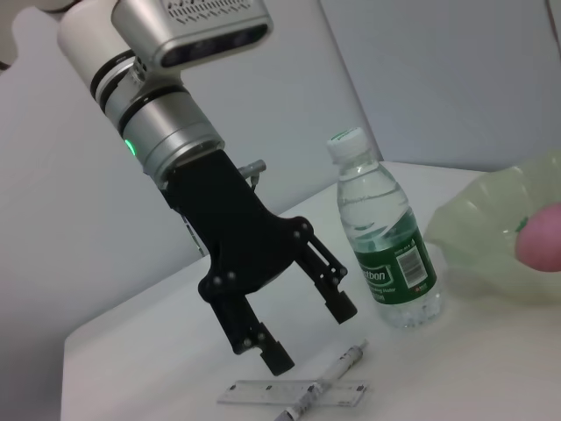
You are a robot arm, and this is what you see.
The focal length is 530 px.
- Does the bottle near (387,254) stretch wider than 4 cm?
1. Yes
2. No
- 1
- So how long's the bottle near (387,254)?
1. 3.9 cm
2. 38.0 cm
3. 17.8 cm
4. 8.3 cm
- 3
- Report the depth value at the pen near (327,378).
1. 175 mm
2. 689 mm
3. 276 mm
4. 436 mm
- 4
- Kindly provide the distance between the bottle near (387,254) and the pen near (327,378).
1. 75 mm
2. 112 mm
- 2
